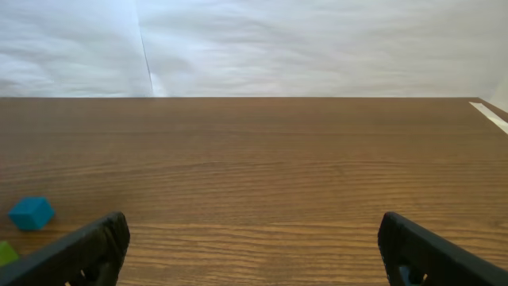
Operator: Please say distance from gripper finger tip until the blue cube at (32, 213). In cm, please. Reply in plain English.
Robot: The separation between the fingertips and the blue cube at (32, 213) measures 32.2 centimeters.
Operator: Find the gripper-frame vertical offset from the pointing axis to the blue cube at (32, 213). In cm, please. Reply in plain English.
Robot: For the arm to point straight at the blue cube at (32, 213), its up/down shift in gripper coordinates is 13.4 centimeters down.
